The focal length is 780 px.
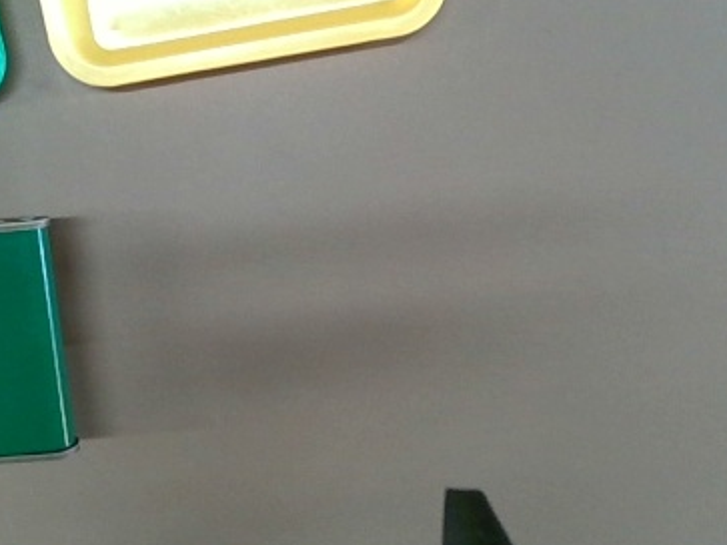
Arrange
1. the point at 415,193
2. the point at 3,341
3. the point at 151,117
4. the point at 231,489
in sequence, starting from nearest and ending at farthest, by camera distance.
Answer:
the point at 3,341 < the point at 151,117 < the point at 415,193 < the point at 231,489

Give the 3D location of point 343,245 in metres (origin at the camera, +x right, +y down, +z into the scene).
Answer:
(-0.015, -0.020, 0.557)

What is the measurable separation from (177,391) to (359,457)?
14.6cm

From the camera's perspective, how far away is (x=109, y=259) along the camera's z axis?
1.770ft

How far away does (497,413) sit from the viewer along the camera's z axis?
60.1 cm

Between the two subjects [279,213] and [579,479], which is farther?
[579,479]

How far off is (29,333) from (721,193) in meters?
0.489

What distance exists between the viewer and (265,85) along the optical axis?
0.523 metres

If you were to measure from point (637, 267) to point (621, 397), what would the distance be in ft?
0.328

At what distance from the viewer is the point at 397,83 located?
534mm

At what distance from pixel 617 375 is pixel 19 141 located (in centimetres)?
46.7

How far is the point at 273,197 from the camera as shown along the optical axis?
1.780 ft

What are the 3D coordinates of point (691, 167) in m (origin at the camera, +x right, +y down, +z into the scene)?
(0.231, -0.075, 0.573)

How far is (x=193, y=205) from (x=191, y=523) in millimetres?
248

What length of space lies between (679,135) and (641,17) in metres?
0.087

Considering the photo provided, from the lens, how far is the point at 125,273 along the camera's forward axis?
543mm

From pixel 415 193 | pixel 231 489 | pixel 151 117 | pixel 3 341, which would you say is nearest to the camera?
pixel 3 341

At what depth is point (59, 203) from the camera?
0.526m

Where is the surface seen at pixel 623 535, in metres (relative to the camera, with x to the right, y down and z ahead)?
(0.199, 0.203, 0.637)

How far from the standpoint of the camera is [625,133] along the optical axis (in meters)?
0.561

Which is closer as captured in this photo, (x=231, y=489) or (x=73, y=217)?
(x=73, y=217)

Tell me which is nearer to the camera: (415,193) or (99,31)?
(99,31)

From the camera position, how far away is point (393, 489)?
0.607 metres
